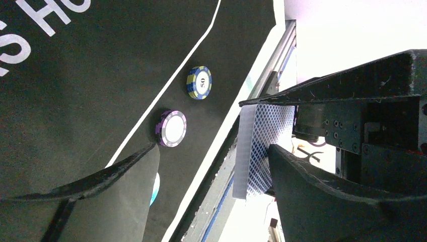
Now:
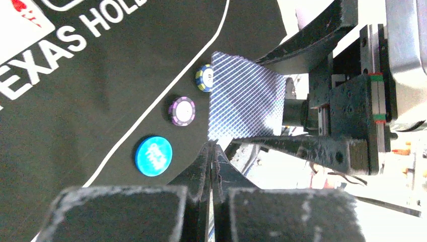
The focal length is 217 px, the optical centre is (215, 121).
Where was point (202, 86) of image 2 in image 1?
[194, 94]
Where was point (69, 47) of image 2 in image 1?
[1, 58]
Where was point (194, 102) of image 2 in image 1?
[185, 115]
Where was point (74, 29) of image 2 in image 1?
[6, 25]
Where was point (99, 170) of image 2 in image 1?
hidden
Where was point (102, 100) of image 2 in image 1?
[65, 133]
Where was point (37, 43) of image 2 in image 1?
out of view
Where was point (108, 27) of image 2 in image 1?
[68, 20]
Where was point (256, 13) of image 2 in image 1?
[250, 0]
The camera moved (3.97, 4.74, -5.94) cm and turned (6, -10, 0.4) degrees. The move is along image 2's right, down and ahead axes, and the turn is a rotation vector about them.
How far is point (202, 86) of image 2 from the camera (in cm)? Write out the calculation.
In image 1: (194, 94)
Lens distortion: small
Without the rotation = (194, 94) rotated by (-6, 10, -0.4) degrees = (232, 117)
Shift in y = 117 - 86 = 31 px
Pixels from centre = 117 - 121 = -4 px
Depth = (focal length × move down - pixels from centre × move ahead) / shift = (217 × 4.74 - (-4) × (-5.94)) / 31 = (1028.58 - 23.76) / 31 = 1004.82 / 31 = 32.4 cm
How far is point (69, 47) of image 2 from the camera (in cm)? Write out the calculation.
In image 1: (1, 58)
Lens distortion: small
Without the rotation = (1, 58) rotated by (-6, 10, -0.4) degrees = (68, 90)
Shift in y = 90 - 47 = 43 px
Pixels from centre = 90 - 121 = -31 px
Depth = (focal length × move down - pixels from centre × move ahead) / shift = (217 × 4.74 - (-31) × (-5.94)) / 43 = (1028.58 - 184.14) / 43 = 844.44 / 43 = 19.6 cm
